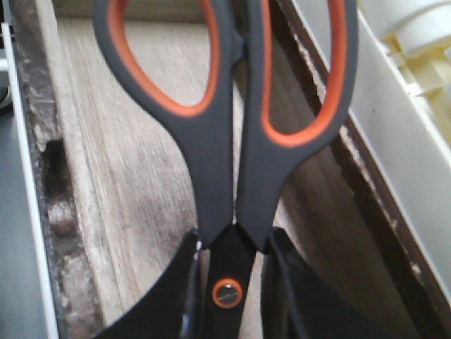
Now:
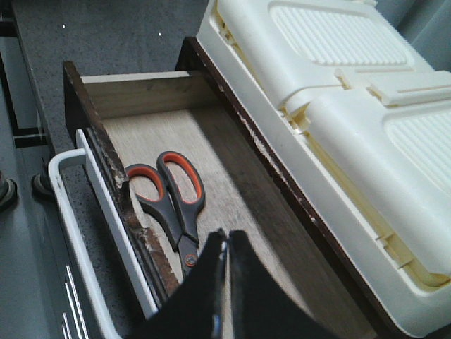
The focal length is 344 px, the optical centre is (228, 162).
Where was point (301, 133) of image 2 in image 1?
[420, 95]
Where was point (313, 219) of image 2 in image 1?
[413, 262]
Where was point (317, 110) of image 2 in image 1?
out of view
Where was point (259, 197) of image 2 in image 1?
[297, 177]
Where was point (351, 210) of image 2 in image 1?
out of view
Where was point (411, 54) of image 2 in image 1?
out of view
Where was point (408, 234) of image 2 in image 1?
out of view
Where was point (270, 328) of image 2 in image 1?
on the gripper
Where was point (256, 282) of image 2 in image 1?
on the gripper
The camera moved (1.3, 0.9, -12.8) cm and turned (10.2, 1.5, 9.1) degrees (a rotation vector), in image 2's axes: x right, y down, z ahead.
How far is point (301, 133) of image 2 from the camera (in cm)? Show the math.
Same point in image 1: (420, 95)
Lens distortion: small
Without the rotation = (420, 95) rotated by (-10.2, -1.5, -9.1) degrees = (396, 130)
Shift in x = 396 - 301 = 95 px
Pixels from centre = 396 - 228 = 168 px
Depth = (focal length * move right - pixels from centre * move ahead) / shift = (344 * 1.3 - 168 * (-12.8)) / 95 = (447.2 - (-2150.4)) / 95 = 2597.6 / 95 = 27.3 cm
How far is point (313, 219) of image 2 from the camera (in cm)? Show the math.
Same point in image 1: (413, 262)
Lens distortion: small
Without the rotation = (413, 262) rotated by (-10.2, -1.5, -9.1) degrees = (432, 298)
Shift in x = 432 - 313 = 119 px
Pixels from centre = 432 - 228 = 204 px
Depth = (focal length * move right - pixels from centre * move ahead) / shift = (344 * 1.3 - 204 * (-12.8)) / 119 = (447.2 - (-2611.2)) / 119 = 3058.4 / 119 = 25.7 cm
